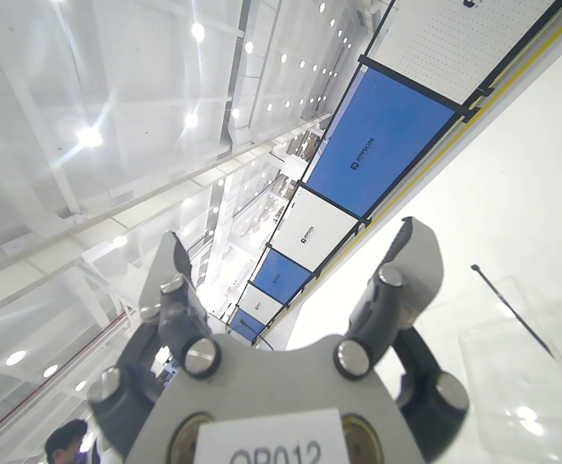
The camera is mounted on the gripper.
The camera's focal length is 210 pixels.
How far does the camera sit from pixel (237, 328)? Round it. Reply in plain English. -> Around 15 ft.
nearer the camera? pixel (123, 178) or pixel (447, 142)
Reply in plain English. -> Pixel (447, 142), I think.
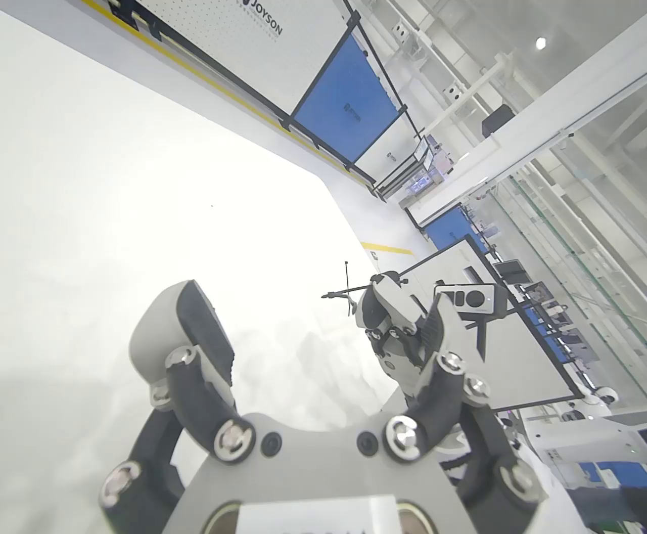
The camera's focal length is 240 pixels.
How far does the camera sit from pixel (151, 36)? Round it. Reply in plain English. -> Around 5 ft.
